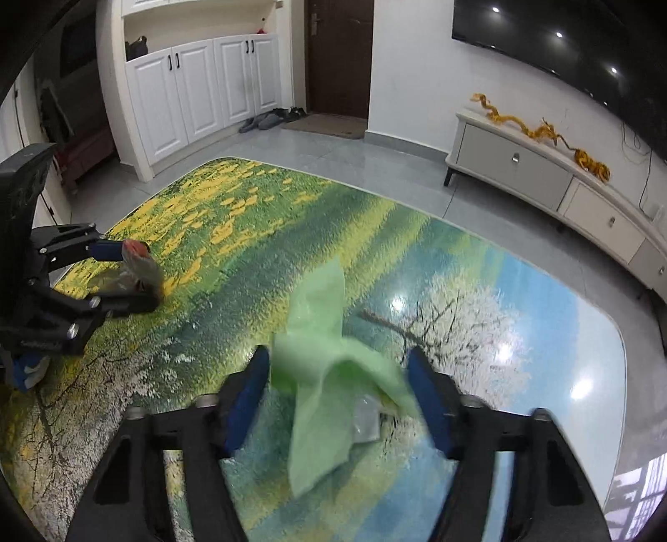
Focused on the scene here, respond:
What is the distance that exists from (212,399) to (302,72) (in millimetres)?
2760

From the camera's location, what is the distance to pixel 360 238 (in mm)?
204

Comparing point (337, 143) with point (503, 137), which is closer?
point (503, 137)

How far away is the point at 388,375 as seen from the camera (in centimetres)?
9.9

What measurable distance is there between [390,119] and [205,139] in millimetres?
1430

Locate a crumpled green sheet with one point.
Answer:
(316,316)

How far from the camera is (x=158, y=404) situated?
0.376 feet

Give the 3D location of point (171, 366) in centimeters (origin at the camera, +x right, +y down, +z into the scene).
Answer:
(-10.5, 5.2, 13.2)

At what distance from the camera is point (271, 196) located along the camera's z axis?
0.25 metres

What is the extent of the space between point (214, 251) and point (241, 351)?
0.10 metres

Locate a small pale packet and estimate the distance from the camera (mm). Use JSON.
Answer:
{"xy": [367, 421], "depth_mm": 116}

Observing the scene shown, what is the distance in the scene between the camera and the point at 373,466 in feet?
0.33

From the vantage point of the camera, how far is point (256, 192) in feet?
0.83

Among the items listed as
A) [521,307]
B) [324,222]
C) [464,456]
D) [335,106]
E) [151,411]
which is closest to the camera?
[464,456]

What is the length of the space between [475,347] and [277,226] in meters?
0.18

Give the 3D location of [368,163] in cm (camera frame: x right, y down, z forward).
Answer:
(17.2, -68.8, 134.5)

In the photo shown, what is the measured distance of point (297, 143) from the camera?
157.1cm

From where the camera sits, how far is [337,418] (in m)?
0.10

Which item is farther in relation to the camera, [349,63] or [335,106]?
[335,106]
